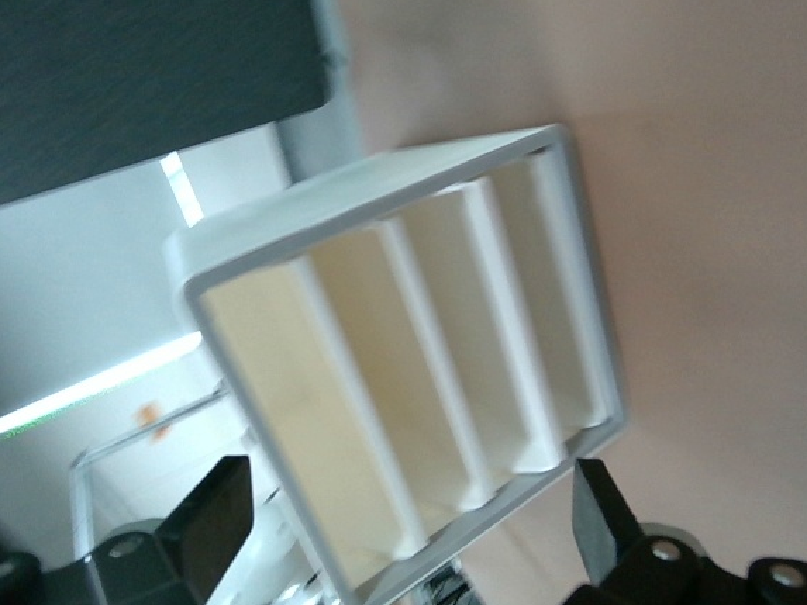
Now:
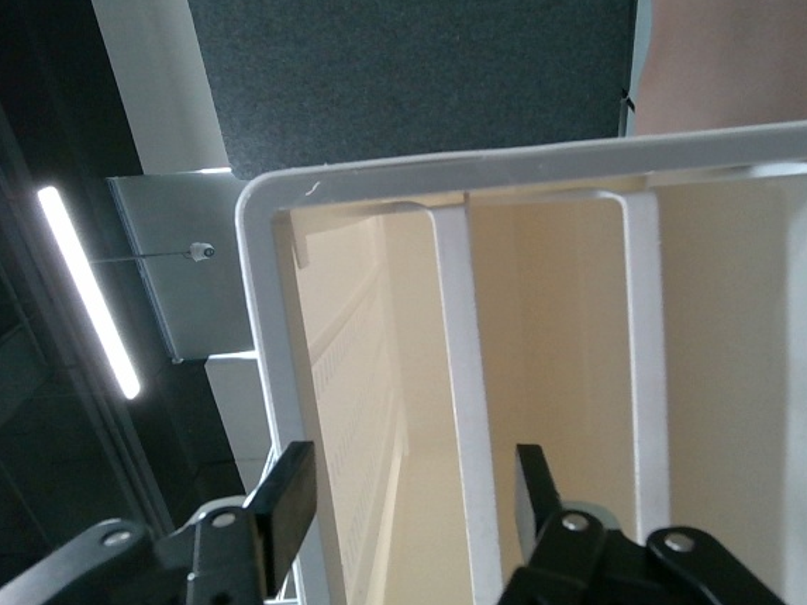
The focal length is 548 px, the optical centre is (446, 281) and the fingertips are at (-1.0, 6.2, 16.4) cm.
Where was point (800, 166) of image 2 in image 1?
[458, 185]
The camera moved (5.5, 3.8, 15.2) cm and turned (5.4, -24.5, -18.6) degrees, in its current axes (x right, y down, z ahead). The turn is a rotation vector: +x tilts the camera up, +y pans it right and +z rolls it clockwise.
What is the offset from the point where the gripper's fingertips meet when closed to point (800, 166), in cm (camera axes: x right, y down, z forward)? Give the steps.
Match in image 1: (458, 185)
Lens distortion: small
Without the rotation = (458, 185) rotated by (-5.4, 24.5, 18.6) degrees = (731, 280)
Shift in y = 280 − 166 = 114 px
Pixels from centre = 280 − 281 = -1 px
Depth = (focal length × move down − pixels from centre × move ahead) / shift = (548 × 3.8 − (-1) × 15.2) / 114 = (2082.4 − (-15.2)) / 114 = 2097.6 / 114 = 18.4 cm
Right of the camera = (x − centre x) × depth / focal length = (800 − 446) × 18.4 / 548 = 11.9 cm
Down from the camera = (y − centre y) × depth / focal length = (166 − 281) × 18.4 / 548 = -3.9 cm
Offset = (right, down, depth) − fingertips = (11.9, -3.9, 18.4) − (-1.0, 6.2, 16.4) = (12.9, -10.1, 2.0) cm
Between the fingers? no
